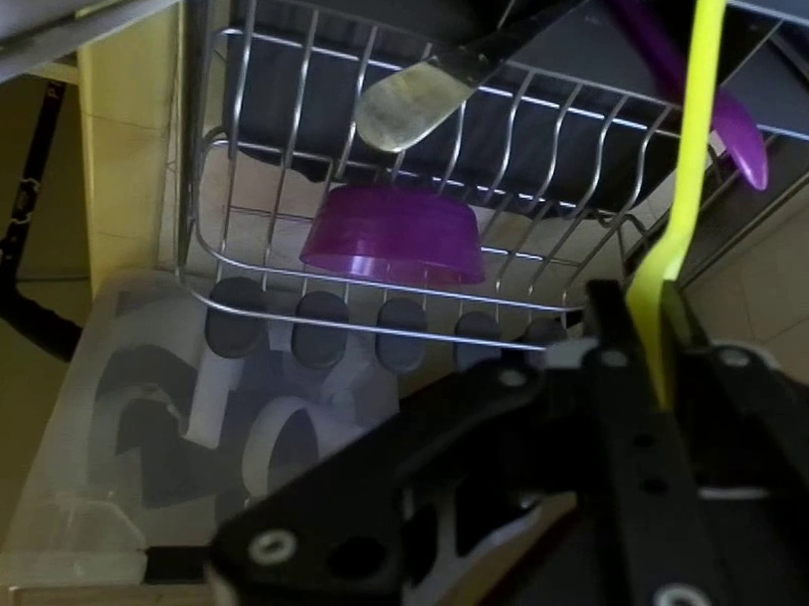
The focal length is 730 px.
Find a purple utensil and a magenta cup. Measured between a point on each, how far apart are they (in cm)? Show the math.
Purple utensil: at (734, 126), depth ≈ 27.8 cm
Magenta cup: at (394, 234), depth ≈ 42.9 cm
Offset in the image plane ≈ 15.5 cm
Depth offset = 42.9 − 27.8 = 15.1 cm
Distance = √(offset in the image plane² + depth offset²) = √(15.5² + 15.1²) = 21.6 cm
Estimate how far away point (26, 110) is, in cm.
115.3
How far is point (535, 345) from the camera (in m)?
0.58
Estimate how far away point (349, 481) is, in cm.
9.5
